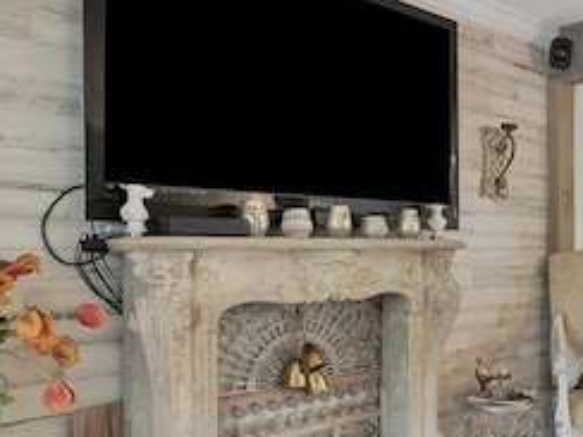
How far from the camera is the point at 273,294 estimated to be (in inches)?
95.9

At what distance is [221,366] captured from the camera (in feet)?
8.60

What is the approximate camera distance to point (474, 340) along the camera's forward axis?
3.29 meters

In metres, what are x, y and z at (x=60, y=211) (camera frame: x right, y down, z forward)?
(-0.67, -0.02, 2.34)

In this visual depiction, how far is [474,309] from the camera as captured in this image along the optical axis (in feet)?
10.8

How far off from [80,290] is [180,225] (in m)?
0.39

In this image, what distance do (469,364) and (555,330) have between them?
1.58 ft

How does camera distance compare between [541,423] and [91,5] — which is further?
[541,423]

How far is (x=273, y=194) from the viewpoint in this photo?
2.51 m

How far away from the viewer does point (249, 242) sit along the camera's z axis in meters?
2.32

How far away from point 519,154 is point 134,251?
224cm

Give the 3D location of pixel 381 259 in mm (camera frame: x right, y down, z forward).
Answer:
(385, 171, 2716)

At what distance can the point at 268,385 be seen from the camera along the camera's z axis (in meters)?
2.71

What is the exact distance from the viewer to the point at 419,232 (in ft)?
9.63

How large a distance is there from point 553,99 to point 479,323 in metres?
1.43

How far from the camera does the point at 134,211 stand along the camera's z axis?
2.21 metres

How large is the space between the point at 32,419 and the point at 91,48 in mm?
1127

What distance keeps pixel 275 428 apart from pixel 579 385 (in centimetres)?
159

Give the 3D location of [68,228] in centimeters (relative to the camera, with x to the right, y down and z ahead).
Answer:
(-65, 4, 235)
